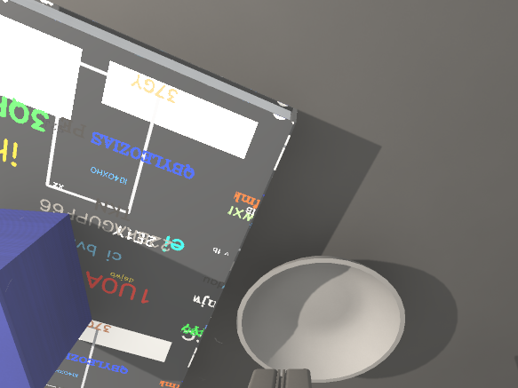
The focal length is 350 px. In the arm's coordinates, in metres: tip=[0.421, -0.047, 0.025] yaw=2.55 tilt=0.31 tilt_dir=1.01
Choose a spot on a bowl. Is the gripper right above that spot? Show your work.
Bowl: pixel (321, 318)
Going straight down, the gripper lands at: (288, 266)
Gap right in the picture ≈ 0.020 m
Gap up in the picture ≈ -0.055 m
Picture right, in the arm's axes = (cos(yaw), sin(yaw)) = (cos(2.55), sin(2.55)) = (-0.830, 0.558)
Picture up, in the arm's axes = (-sin(yaw), cos(yaw)) = (-0.558, -0.830)
Move = gap right * picture right + gap up * picture up = 0.020 * (-0.830, 0.558) + (-0.055) * (-0.558, -0.830) = (0.014, 0.057) m
Goal = tip + move = (0.421, -0.047) + (0.014, 0.057) = (0.435, 0.010) m
Length of the move = sqrt(0.014^2 + 0.057^2) = 0.059 m
Lined up (within 0.02 m)? 0.059 >= 0.02, so no
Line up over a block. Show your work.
Block: pixel (33, 298)
Going straight down, the gripper lands at: (288, 266)
Gap right in the picture ≈ -0.106 m
Gap up in the picture ≈ 0.017 m, ignoring height (the point only appears below the landing spot because of the viewpoint)
Picture right, in the arm's axes = (cos(yaw), sin(yaw)) = (cos(2.55), sin(2.55)) = (-0.830, 0.558)
Picture up, in the arm's axes = (-sin(yaw), cos(yaw)) = (-0.558, -0.830)
Move = gap right * picture right + gap up * picture up = -0.106 * (-0.830, 0.558) + 0.017 * (-0.558, -0.830) = (0.078, -0.073) m
Goal = tip + move = (0.421, -0.047) + (0.078, -0.073) = (0.499, -0.120) m
Length of the move = sqrt(0.078^2 + (-0.073)^2) = 0.107 m
Lined up to begin with (within 0.02 m)? 0.107 >= 0.02, so no
